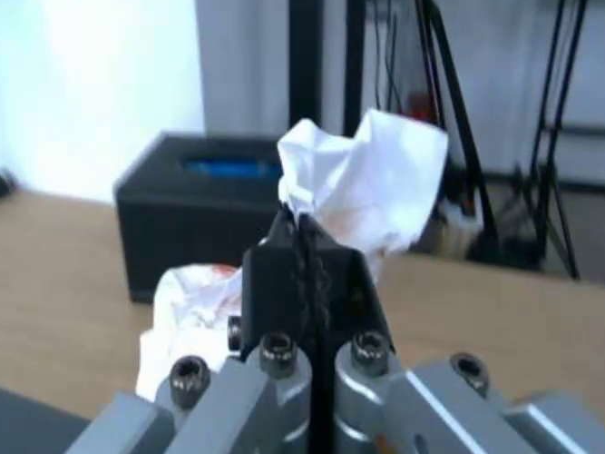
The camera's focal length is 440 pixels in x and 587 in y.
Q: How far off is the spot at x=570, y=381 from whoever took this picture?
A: Somewhere near 37.3 cm.
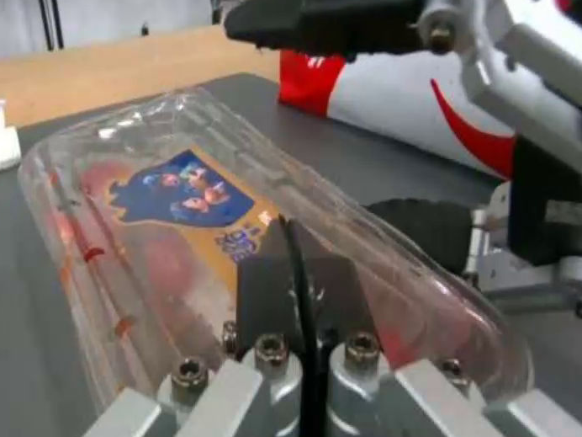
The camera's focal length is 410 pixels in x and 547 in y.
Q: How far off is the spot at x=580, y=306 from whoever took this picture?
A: Somewhere near 13.1 cm.
